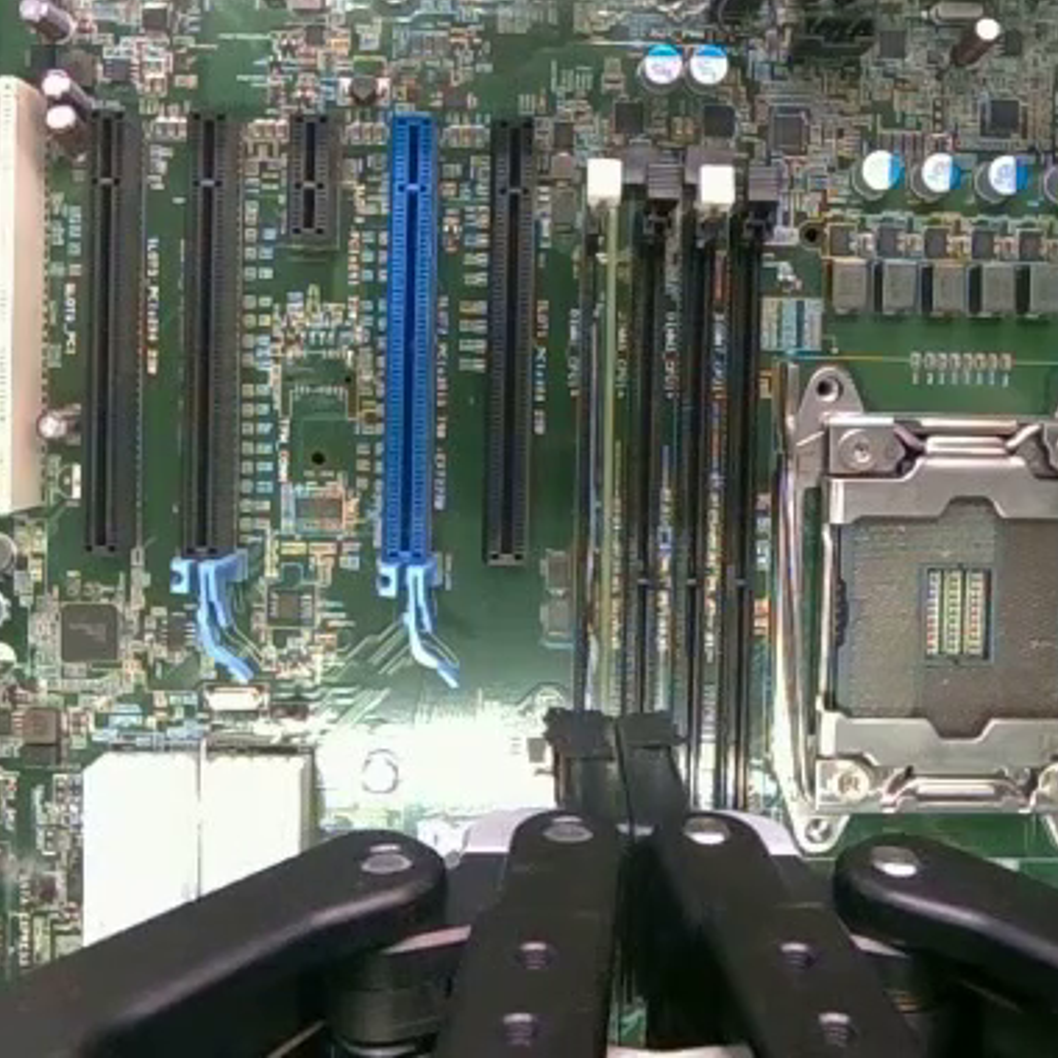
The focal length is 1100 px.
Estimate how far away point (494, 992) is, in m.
0.079
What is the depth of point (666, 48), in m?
0.222
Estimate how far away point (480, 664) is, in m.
0.231
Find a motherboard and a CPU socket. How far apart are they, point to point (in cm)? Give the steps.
Motherboard: pixel (499, 332), depth ≈ 22.8 cm
CPU socket: pixel (956, 599), depth ≈ 23.1 cm
Gap across the image ≈ 11.1 cm
Depth gap = 23.1 − 22.8 = 0.3 cm
Straight-line distance = √(gap across the image² + depth gap²) = √(11.1² + 0.3²) = 11.1 cm
